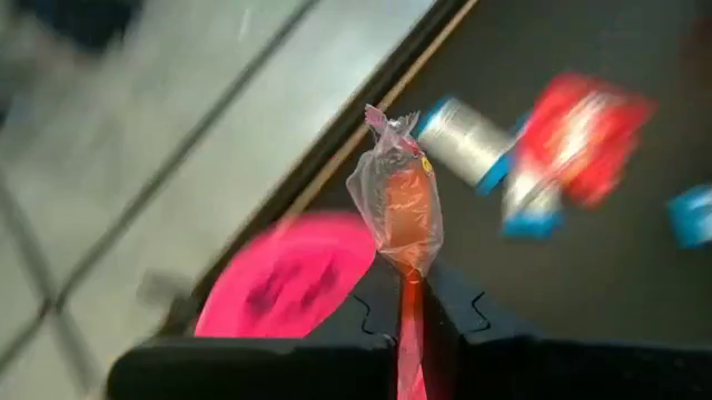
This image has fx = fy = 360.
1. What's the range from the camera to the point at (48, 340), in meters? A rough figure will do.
About 1.59m
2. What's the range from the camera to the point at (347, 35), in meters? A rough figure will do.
About 1.59m
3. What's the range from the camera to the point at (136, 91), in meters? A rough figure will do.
About 2.00m
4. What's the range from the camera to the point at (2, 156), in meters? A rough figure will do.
About 2.24m
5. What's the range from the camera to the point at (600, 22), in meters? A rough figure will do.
About 0.32m
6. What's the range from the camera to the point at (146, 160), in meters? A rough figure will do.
About 1.77m
